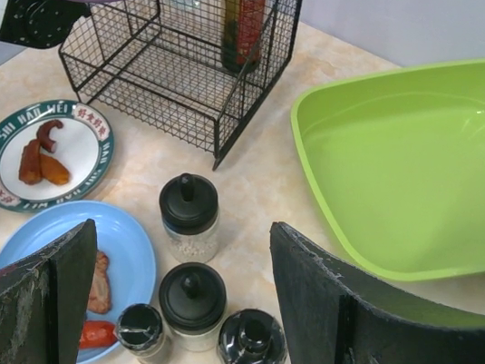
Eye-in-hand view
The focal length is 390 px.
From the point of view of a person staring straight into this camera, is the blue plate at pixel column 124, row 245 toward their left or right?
Right

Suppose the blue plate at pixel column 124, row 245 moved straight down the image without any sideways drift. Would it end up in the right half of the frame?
No

